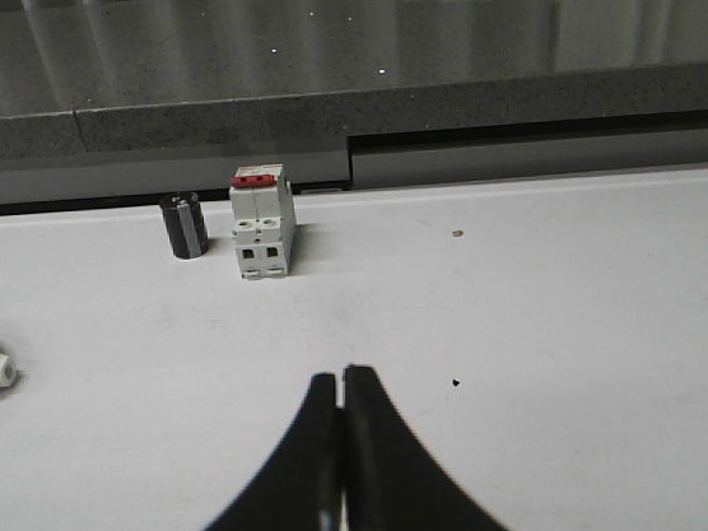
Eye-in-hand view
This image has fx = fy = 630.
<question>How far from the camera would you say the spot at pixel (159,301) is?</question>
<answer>About 44.8 centimetres.</answer>
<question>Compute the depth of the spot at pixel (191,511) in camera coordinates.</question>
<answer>About 29.8 centimetres.</answer>
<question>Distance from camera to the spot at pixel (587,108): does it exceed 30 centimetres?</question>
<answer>Yes.</answer>
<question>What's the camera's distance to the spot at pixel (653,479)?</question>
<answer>About 29.4 centimetres.</answer>
